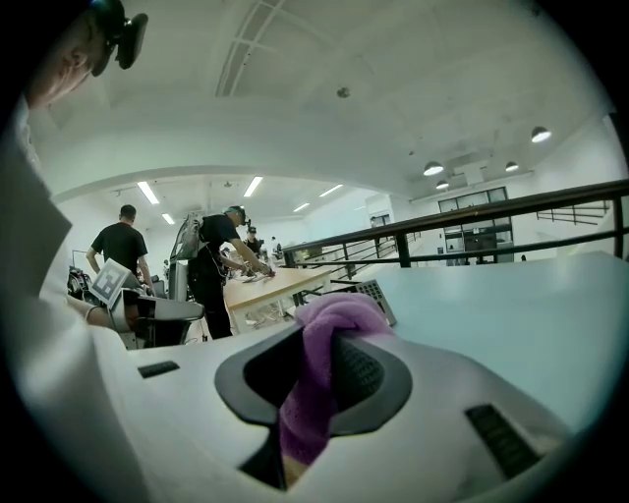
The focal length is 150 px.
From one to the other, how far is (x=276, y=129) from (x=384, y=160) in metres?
3.065

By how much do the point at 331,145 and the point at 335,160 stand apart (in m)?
0.318

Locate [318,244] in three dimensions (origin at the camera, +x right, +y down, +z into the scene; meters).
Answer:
(0.026, -0.065, 1.466)

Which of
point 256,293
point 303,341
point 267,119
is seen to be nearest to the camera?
point 303,341

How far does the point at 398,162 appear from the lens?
367.1 cm

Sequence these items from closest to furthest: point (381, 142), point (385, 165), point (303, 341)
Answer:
point (303, 341)
point (381, 142)
point (385, 165)

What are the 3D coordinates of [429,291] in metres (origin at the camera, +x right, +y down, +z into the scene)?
(0.404, 0.145, 0.444)

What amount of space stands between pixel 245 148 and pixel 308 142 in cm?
115.7

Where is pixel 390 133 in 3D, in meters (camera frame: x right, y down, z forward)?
(1.695, -2.685, 2.656)

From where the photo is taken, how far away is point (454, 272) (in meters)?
0.509

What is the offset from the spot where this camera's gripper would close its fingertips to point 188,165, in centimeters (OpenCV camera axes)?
(-152.2, -107.1, 119.2)

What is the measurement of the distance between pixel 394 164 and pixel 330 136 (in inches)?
92.47

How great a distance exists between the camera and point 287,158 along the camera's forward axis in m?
2.121

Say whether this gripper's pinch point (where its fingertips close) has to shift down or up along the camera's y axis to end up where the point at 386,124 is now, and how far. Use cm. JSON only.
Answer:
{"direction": "up", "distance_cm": 274.6}

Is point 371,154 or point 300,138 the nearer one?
point 300,138

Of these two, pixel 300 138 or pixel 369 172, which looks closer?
pixel 300 138

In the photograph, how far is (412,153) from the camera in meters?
3.268

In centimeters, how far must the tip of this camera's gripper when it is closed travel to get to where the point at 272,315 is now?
238.2

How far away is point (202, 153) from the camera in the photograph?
1.385m

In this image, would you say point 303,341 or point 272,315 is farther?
point 272,315

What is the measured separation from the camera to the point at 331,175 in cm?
269.8

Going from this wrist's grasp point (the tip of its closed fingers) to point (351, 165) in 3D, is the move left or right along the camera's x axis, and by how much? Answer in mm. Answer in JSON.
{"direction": "right", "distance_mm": 793}

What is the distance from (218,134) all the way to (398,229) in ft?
7.795

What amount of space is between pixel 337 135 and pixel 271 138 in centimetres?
152.9

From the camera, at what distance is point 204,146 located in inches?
54.51

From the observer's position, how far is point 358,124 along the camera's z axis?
8.000 feet

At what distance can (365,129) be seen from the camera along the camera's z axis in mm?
2570
